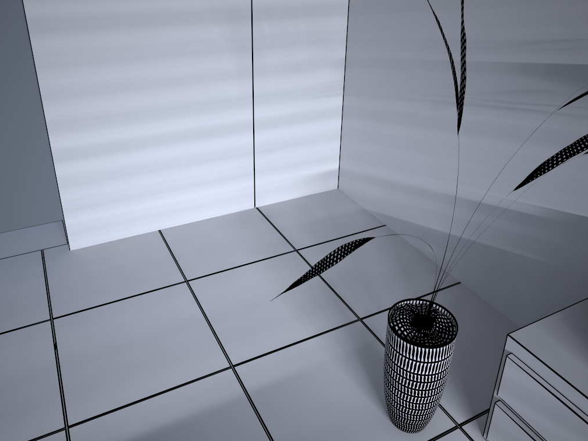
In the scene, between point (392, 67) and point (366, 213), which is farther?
point (366, 213)

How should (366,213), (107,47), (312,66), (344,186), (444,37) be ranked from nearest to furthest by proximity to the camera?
(444,37), (107,47), (312,66), (366,213), (344,186)

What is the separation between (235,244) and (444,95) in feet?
4.38

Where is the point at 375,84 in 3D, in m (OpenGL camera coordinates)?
(0.46, 0.75, -2.79)

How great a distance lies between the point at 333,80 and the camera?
119 inches

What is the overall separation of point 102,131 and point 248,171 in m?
0.87

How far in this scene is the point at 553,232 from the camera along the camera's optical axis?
6.64 feet

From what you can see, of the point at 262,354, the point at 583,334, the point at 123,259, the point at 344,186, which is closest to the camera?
the point at 583,334

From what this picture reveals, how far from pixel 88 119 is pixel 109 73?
25 centimetres

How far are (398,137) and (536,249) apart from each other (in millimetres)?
930

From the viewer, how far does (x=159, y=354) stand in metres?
2.13

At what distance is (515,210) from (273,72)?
1.46 meters

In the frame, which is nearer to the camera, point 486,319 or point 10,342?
point 10,342

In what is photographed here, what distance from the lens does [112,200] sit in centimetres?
273

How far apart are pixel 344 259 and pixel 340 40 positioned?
127 centimetres

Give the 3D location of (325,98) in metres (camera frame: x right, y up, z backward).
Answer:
(0.19, 0.74, -3.05)

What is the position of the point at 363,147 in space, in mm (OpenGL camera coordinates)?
(414, 438, -3052)

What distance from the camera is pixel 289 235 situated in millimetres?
2923

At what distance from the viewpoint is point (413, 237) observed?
9.28ft

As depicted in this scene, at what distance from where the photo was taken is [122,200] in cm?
276

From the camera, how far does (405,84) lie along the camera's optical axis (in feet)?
8.44

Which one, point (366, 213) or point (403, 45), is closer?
point (403, 45)

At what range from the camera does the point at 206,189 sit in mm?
2966
